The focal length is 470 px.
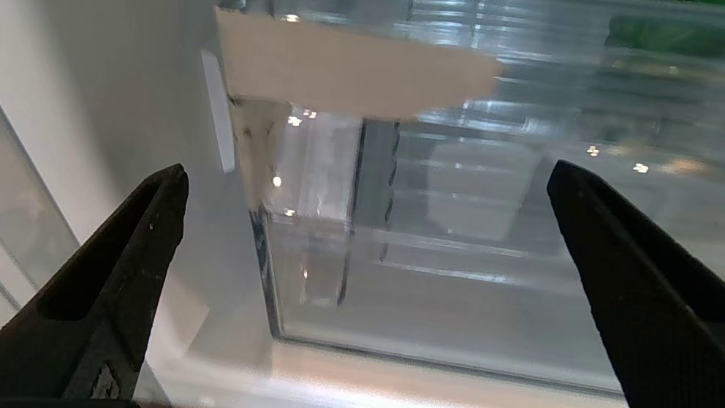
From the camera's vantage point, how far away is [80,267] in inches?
3.21

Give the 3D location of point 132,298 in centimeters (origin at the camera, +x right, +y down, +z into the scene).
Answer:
(-4.2, 1.7, 8.4)

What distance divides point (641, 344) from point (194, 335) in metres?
0.15

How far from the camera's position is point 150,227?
9.3cm

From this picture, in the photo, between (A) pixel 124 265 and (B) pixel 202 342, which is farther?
(B) pixel 202 342

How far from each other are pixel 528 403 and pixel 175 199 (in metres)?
0.16

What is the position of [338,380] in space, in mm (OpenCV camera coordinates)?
(-10, 69, 187)

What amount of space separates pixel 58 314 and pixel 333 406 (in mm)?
135

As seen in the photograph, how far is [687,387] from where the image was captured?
0.08 meters

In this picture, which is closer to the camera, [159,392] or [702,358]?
[702,358]

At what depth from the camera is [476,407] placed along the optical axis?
18.9 centimetres

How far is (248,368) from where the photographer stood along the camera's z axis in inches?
7.34

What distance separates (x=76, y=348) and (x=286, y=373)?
129mm

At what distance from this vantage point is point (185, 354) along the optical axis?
0.598 feet

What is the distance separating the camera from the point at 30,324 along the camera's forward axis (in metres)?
0.07

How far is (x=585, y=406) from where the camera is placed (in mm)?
191
